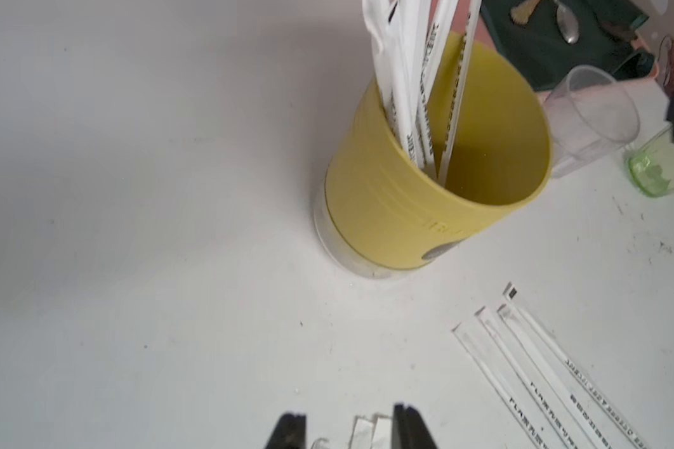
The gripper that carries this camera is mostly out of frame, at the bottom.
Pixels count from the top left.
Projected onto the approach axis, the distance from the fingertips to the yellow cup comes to 15.6 centimeters.
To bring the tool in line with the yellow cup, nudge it right.
